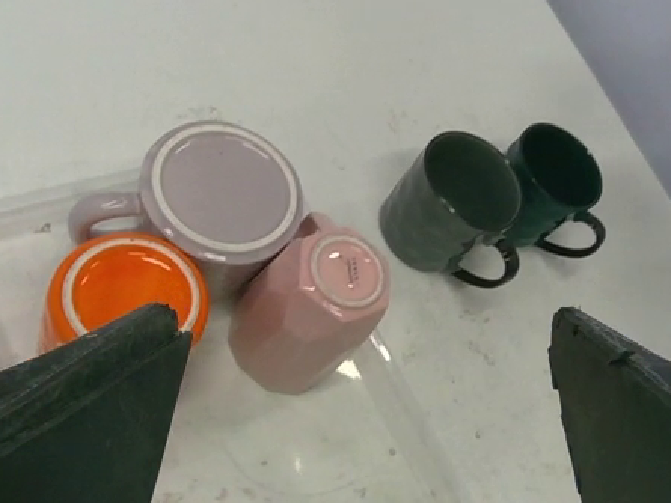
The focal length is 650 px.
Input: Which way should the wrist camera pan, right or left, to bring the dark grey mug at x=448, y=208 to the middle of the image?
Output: right
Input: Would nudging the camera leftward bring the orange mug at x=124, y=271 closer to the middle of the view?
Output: yes
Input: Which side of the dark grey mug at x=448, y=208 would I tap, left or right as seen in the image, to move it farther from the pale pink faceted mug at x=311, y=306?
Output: left
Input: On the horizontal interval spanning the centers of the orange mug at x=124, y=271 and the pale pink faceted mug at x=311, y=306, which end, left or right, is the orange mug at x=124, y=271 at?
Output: left
